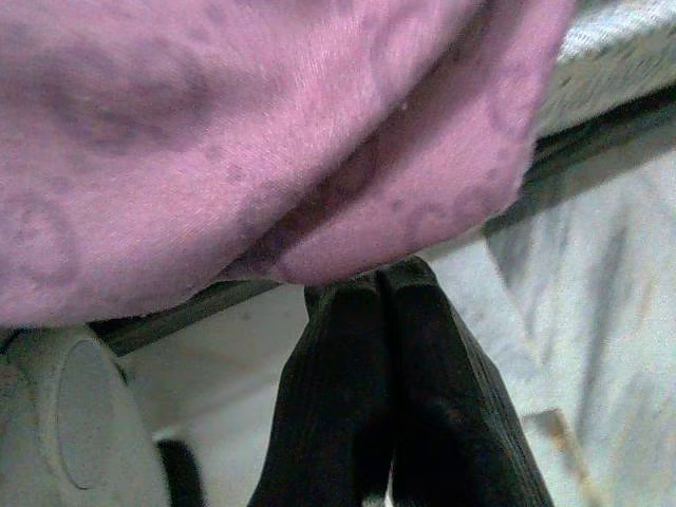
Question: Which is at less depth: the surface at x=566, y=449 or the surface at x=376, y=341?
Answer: the surface at x=376, y=341

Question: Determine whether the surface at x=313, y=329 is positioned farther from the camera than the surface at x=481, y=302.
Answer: no

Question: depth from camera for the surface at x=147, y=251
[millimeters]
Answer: 67 millimeters

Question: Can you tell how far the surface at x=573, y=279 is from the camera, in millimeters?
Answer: 582 millimeters

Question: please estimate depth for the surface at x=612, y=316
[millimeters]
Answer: 579 millimeters

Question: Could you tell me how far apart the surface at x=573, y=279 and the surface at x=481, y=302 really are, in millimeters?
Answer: 138 millimeters

